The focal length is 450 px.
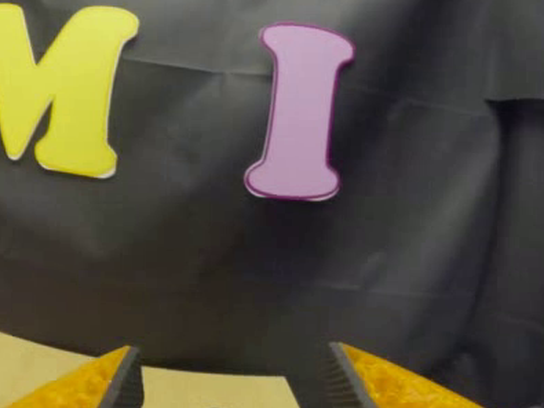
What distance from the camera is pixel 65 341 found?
0.774 meters

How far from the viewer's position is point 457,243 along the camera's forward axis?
0.888 metres

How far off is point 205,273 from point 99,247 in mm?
192

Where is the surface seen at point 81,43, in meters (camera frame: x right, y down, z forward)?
(-0.328, -0.322, 0.700)

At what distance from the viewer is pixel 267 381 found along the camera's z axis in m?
0.805

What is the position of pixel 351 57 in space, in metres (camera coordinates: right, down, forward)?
(0.150, -0.299, 0.775)

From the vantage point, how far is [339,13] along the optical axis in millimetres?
764

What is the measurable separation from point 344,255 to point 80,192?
1.610 ft

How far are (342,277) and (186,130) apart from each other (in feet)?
1.361

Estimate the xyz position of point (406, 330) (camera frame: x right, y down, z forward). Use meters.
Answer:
(0.285, 0.294, 0.881)

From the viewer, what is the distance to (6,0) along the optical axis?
69.9 centimetres

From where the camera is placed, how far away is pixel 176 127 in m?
0.725

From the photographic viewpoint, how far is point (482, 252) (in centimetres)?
92.4

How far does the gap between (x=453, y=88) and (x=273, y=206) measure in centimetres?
47.8

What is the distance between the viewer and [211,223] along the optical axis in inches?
29.79

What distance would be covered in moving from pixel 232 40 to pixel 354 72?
0.750 feet

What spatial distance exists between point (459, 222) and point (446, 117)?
9.53 inches

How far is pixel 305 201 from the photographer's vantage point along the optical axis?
0.792 m
